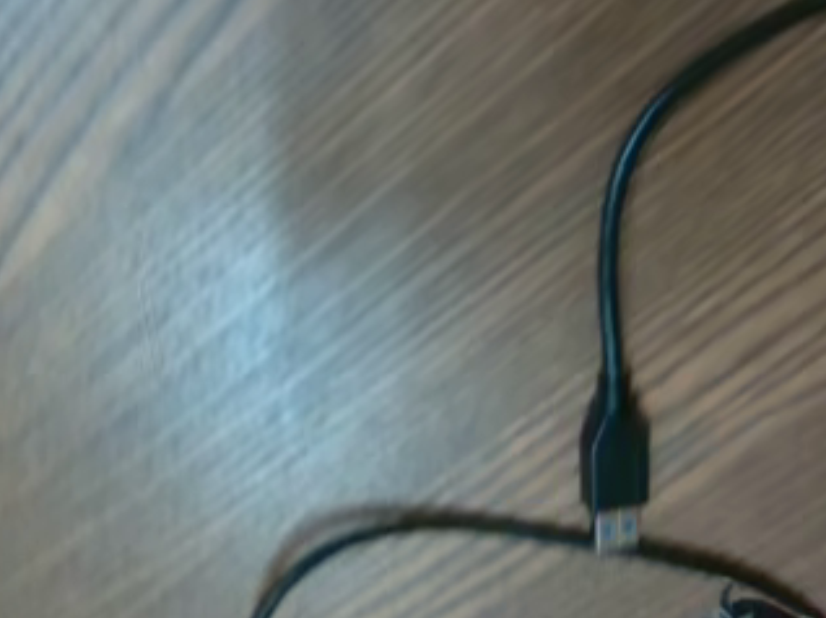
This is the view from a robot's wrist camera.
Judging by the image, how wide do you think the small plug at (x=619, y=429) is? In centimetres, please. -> 1.7 cm
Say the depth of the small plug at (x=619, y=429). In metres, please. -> 0.220 m
